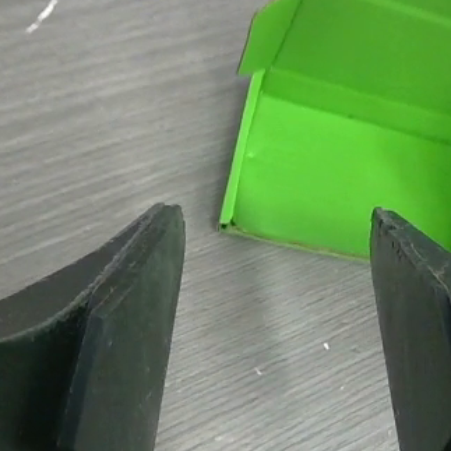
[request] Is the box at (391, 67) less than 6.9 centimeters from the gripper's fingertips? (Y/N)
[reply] N
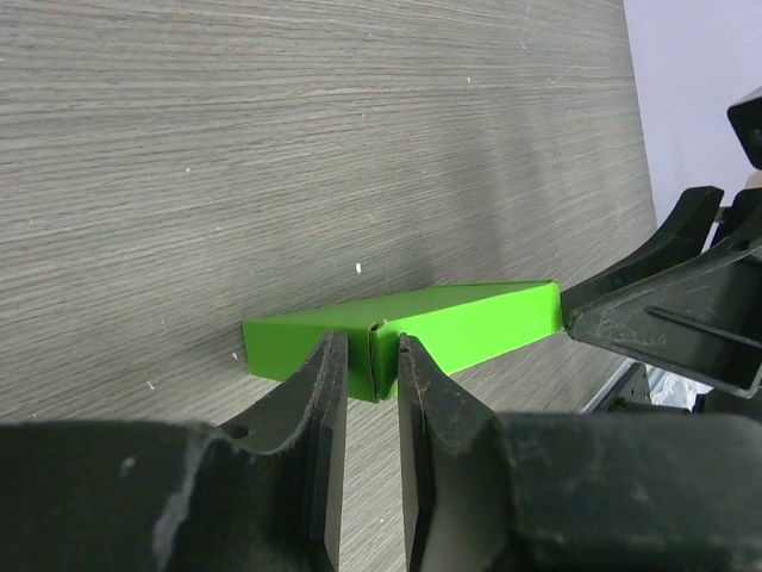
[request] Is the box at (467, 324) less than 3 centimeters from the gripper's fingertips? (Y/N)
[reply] N
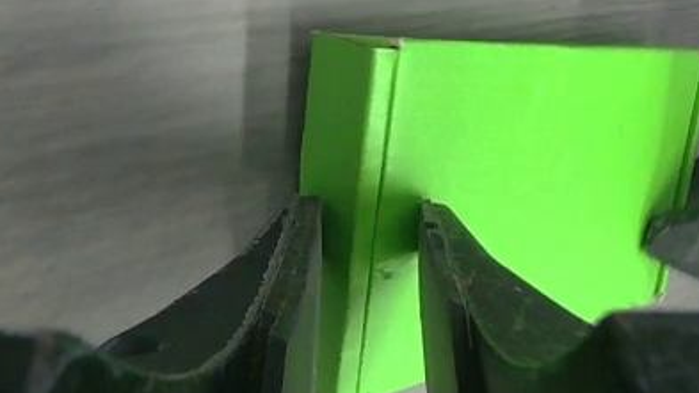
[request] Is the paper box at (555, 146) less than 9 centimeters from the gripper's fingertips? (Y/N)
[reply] Y
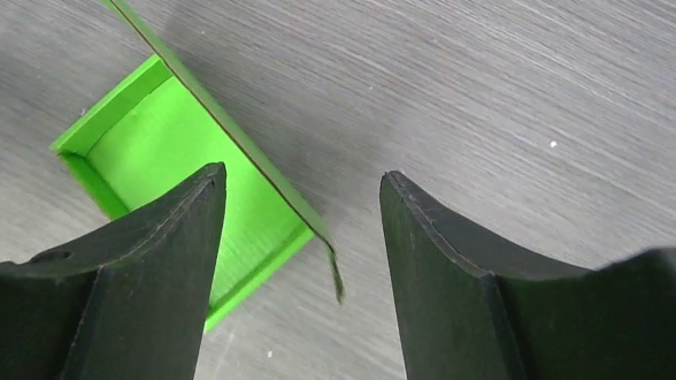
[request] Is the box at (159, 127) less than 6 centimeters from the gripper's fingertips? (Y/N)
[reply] N
